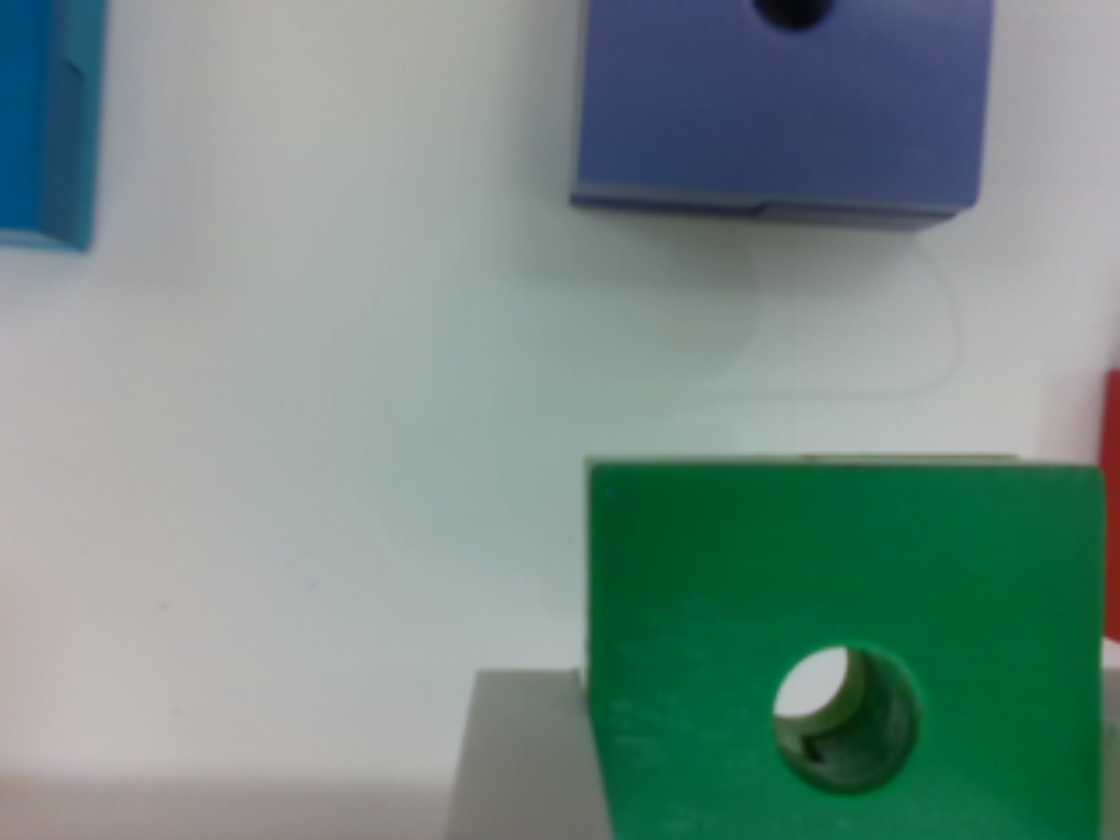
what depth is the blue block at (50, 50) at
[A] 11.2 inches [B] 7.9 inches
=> B
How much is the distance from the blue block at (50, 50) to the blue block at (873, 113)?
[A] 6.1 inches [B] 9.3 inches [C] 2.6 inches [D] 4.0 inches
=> A
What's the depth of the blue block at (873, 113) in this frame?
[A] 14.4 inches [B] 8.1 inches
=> B
